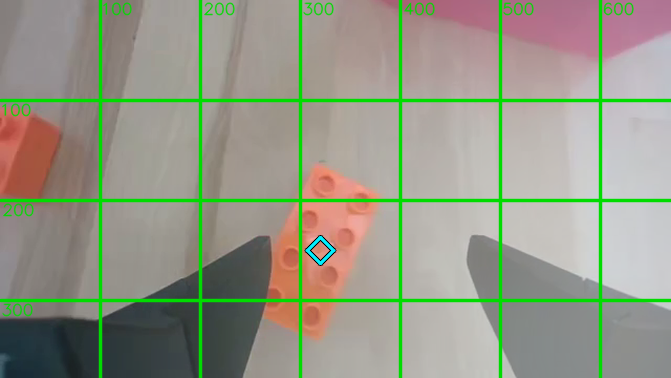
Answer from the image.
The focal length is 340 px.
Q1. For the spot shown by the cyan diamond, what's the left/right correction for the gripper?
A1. Left by 1.7 cm

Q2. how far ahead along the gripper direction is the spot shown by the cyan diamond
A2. About 1.9 cm

